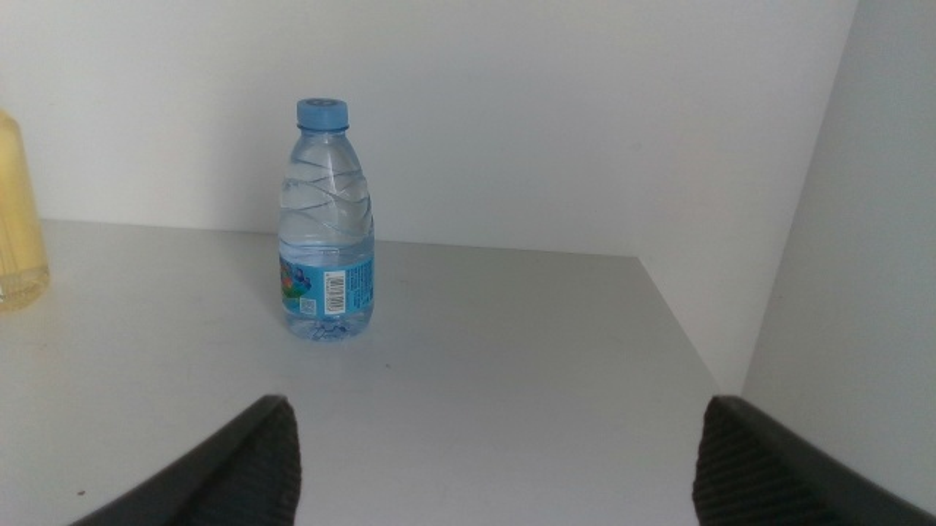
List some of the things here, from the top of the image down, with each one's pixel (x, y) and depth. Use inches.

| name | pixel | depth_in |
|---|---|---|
| clear plastic water bottle | [326, 234] | 18.1 |
| yellow bottle | [24, 271] | 19.5 |

